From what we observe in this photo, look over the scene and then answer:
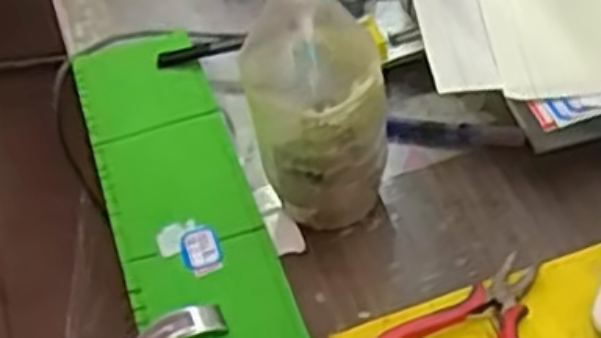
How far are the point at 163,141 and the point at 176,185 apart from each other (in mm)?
47

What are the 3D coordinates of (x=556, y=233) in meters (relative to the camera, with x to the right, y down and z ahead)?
(0.144, 0.036, 0.521)

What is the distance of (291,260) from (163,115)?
0.497 ft

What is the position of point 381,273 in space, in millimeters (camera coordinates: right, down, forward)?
(45, 58, 524)

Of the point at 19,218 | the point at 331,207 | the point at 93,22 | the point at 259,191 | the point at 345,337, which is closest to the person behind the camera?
the point at 345,337

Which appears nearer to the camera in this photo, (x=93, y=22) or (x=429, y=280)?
(x=429, y=280)

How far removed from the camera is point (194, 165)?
58.8 centimetres

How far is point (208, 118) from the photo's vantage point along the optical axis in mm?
618

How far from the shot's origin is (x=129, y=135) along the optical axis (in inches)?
24.47

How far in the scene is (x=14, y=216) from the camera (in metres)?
1.792

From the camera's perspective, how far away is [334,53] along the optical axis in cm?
51.2

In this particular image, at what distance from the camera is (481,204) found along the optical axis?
551 millimetres

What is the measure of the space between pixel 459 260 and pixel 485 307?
55 mm

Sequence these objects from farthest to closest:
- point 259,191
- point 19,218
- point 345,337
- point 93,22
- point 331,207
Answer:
1. point 19,218
2. point 93,22
3. point 259,191
4. point 331,207
5. point 345,337

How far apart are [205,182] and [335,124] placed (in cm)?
12.0

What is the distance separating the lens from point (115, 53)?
69.4cm

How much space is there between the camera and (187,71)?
0.658 metres

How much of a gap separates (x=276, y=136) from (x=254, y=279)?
79 millimetres

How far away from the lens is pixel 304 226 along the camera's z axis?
0.552 m

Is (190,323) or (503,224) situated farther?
(503,224)

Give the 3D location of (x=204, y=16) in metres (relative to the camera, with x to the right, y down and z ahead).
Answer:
(-0.073, -0.117, 0.747)

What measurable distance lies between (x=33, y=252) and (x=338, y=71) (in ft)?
4.370
